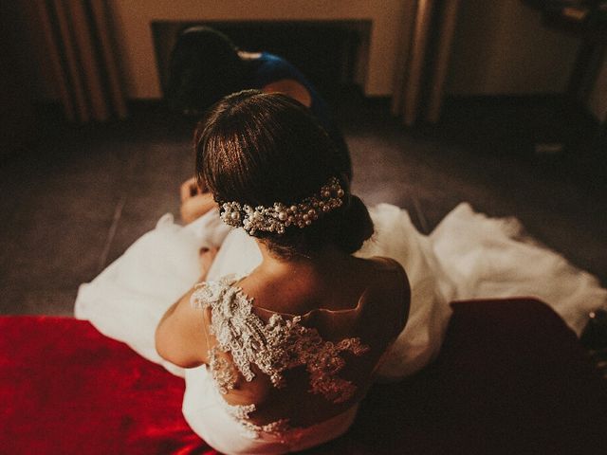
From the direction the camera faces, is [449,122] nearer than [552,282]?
No

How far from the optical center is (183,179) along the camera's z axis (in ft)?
9.41

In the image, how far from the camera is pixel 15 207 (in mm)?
2586

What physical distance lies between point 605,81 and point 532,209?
1.32 metres

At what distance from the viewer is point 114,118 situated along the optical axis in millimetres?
3475

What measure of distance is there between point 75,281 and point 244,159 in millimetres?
1741

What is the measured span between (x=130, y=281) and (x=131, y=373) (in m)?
0.39

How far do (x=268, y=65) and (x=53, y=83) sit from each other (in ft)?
7.97

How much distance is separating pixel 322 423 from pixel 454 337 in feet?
1.65

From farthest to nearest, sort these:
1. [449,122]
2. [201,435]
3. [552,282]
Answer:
[449,122]
[552,282]
[201,435]

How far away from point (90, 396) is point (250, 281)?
65 cm

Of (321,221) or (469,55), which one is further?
(469,55)

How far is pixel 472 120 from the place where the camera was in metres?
3.54

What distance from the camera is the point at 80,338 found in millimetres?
1347

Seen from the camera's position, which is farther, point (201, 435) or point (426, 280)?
point (426, 280)

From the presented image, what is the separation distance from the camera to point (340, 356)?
0.89 m

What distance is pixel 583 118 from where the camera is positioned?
137 inches

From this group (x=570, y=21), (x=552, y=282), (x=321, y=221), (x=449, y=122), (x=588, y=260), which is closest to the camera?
(x=321, y=221)

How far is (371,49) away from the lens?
340 cm

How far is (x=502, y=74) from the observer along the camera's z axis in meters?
3.62

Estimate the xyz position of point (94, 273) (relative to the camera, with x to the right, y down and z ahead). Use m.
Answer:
(-0.91, 0.20, 2.19)

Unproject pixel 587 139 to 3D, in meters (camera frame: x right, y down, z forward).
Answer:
(1.84, -0.57, 3.25)

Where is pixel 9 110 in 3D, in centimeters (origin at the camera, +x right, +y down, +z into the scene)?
(-170, -68, 292)
